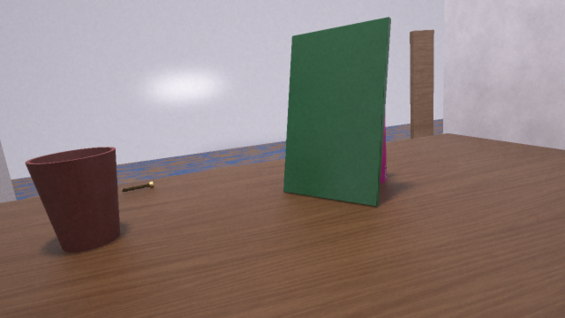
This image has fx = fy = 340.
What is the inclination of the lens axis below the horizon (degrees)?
12 deg
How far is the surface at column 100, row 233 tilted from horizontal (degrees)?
83 deg
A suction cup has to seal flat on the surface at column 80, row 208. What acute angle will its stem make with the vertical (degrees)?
83 deg
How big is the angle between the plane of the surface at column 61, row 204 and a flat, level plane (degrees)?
83 deg
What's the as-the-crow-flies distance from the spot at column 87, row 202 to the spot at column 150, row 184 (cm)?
18 centimetres
